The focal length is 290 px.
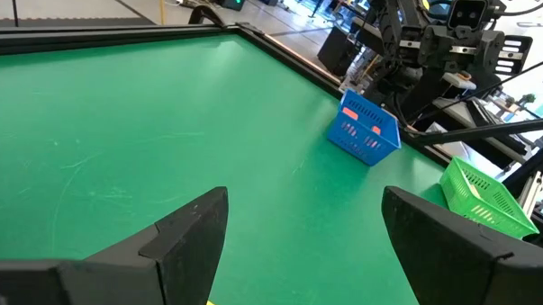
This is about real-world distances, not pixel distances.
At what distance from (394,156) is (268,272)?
413 mm

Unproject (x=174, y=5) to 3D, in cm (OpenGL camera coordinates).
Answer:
(-110.4, 166.8, -331.5)

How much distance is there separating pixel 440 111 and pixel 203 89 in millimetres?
853

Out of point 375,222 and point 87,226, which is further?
point 375,222

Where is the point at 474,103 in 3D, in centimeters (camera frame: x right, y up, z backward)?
(79.7, 19.1, -111.5)

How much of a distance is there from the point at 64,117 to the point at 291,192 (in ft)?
0.74

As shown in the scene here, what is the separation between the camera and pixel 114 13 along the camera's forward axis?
95.37 inches

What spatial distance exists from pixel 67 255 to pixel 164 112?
0.19m

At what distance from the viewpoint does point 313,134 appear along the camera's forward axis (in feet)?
1.52

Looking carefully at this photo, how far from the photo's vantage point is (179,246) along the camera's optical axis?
0.07 metres

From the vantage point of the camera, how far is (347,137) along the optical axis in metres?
0.46

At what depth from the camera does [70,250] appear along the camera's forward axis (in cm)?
17.8

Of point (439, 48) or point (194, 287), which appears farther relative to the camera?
point (439, 48)

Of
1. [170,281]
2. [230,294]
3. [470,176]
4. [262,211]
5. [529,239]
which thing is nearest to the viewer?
[170,281]

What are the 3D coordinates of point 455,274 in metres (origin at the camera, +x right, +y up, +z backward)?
(0.044, -0.029, -0.068)

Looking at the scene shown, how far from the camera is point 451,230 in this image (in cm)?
6.9

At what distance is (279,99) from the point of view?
51.1 centimetres

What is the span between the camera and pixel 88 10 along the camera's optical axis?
2.26m

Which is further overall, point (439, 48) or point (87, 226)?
point (439, 48)

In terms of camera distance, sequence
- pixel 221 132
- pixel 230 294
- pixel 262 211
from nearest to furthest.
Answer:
1. pixel 230 294
2. pixel 262 211
3. pixel 221 132

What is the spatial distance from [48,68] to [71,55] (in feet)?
0.14

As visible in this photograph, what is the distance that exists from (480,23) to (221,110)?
0.43 metres

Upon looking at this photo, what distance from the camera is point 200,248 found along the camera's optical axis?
78 mm
